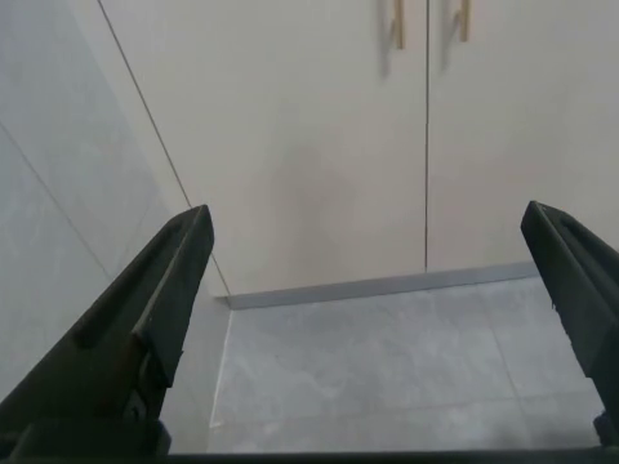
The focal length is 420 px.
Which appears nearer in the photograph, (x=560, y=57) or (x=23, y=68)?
(x=23, y=68)

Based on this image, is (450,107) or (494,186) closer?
(450,107)

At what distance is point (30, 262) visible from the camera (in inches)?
17.30

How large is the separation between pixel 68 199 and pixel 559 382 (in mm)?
831

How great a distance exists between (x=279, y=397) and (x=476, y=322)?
1.415 ft

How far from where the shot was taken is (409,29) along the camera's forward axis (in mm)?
542

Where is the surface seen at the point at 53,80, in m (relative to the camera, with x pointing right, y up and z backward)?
(-0.295, 0.175, -0.503)

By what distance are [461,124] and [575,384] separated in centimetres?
51.9

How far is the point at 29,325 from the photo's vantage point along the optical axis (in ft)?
1.403

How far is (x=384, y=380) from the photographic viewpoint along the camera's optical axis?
802 mm

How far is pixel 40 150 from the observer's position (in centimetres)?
47.2

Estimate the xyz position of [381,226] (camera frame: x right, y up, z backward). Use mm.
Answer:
(129, 11, -762)

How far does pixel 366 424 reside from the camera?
2.441 feet

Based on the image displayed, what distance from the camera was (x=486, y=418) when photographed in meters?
0.714

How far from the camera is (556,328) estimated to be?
0.819 meters

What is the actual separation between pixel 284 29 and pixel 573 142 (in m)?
0.483

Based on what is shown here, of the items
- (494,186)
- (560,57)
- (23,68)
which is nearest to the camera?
(23,68)
